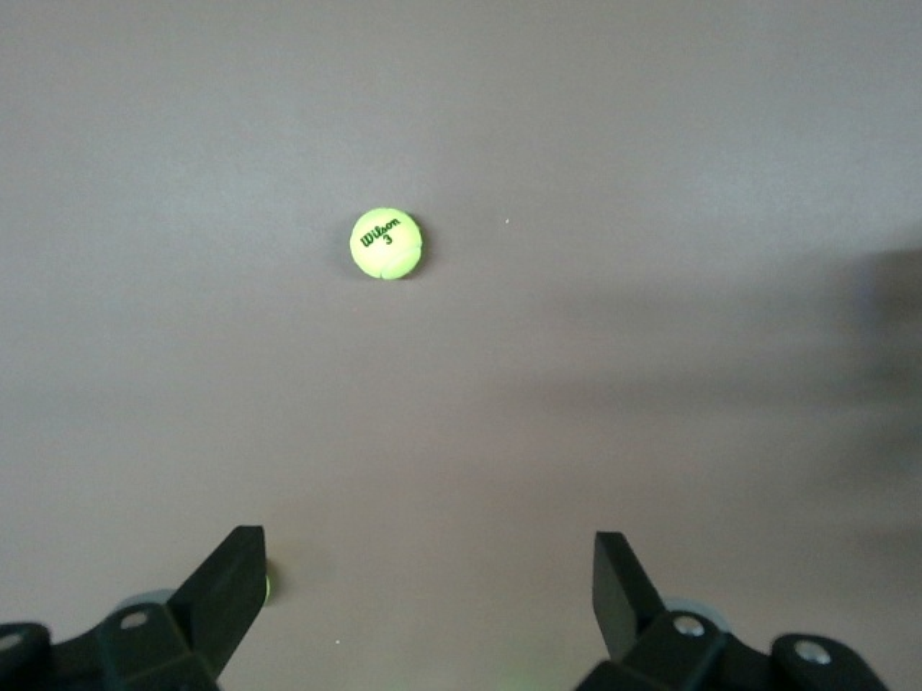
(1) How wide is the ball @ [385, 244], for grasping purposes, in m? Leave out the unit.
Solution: 0.067
